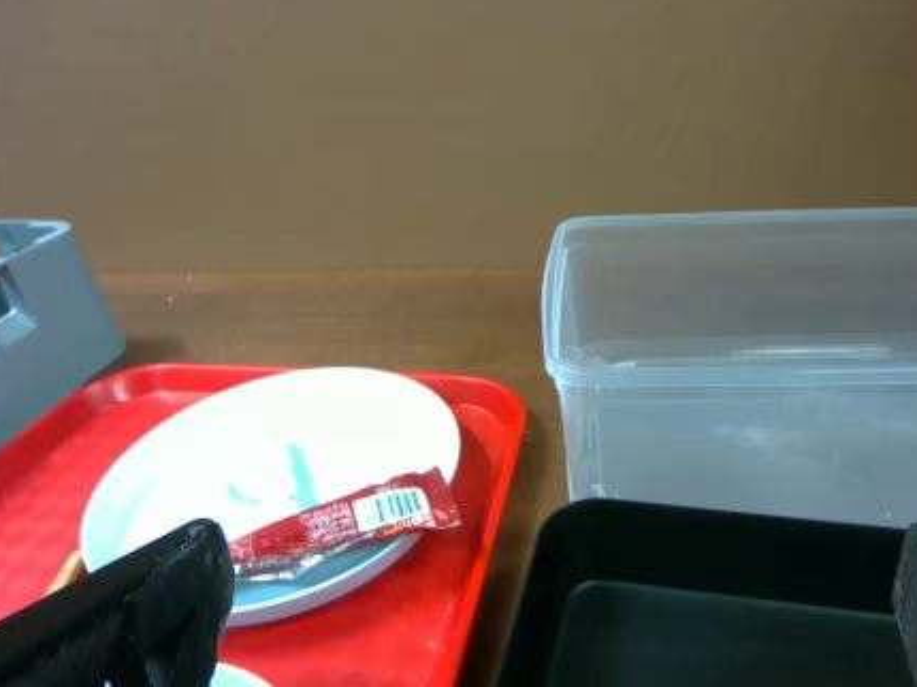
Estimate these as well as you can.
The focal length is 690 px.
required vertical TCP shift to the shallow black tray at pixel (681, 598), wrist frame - Down by 17.1 cm
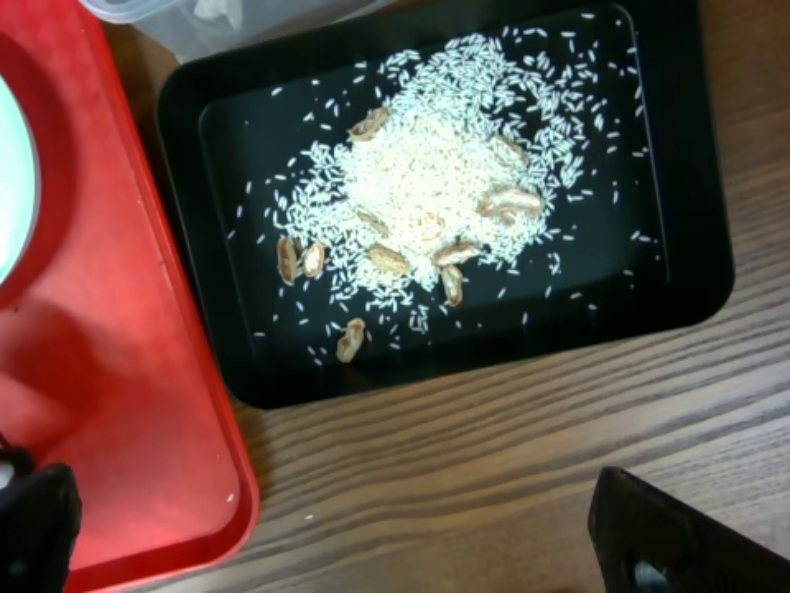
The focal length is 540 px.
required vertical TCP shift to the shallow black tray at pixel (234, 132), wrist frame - Up by 2.8 cm
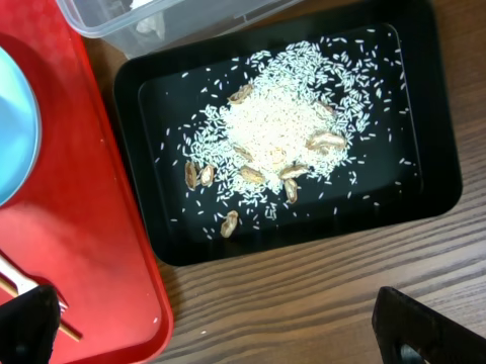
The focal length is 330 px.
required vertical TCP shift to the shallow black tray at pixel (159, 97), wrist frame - Up by 1.3 cm
